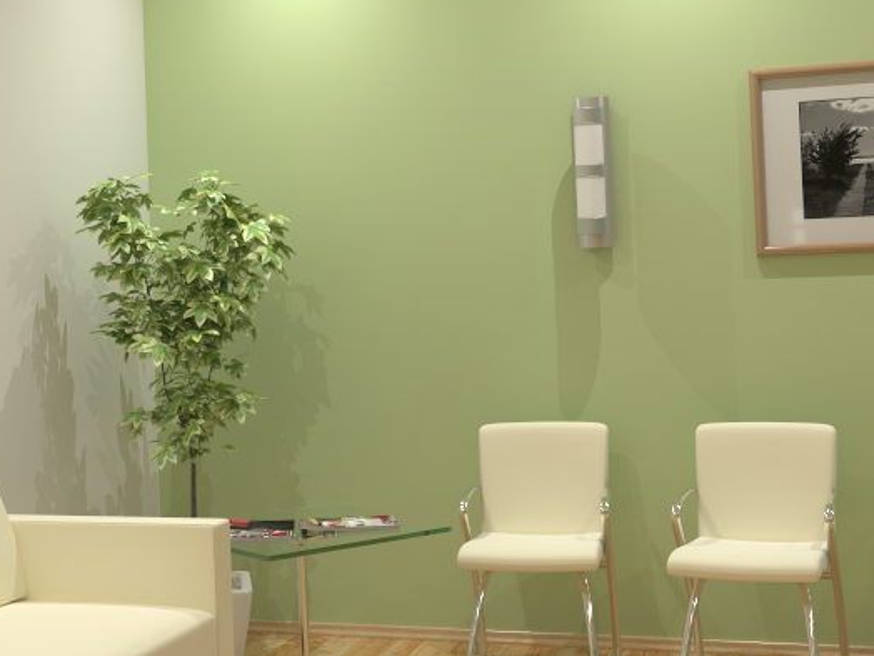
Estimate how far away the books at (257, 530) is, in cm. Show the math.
Endpoints: (229, 529), (294, 529)
Physical span ≈ 21.6 cm
Span in the image = 294 - 229 = 65 px
Focal length ≈ 1480 px
Depth = focal length × physical span / span in the image = 1480 × 21.6 / 65 = 491.8 cm
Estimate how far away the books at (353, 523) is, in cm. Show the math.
Endpoints: (297, 526), (397, 521)
Physical span ≈ 34.2 cm
Span in the image = √((397 - 297)² + (526 - 521)²) = 100 px
Depth = focal length × physical span / span in the image = 1480 × 34.2 / 100 = 506.2 cm
